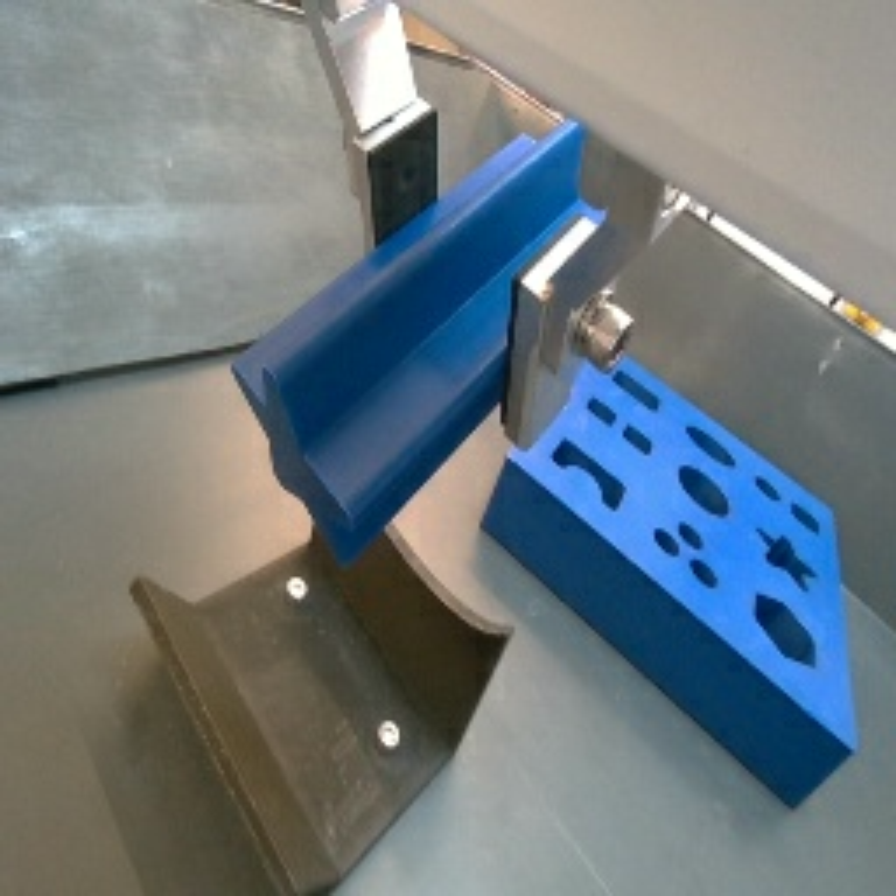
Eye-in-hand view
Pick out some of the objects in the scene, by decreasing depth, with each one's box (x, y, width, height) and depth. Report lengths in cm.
- blue shape sorter block: [483, 360, 375, 445]; 36.0 cm
- black curved holder: [133, 536, 378, 356]; 25.9 cm

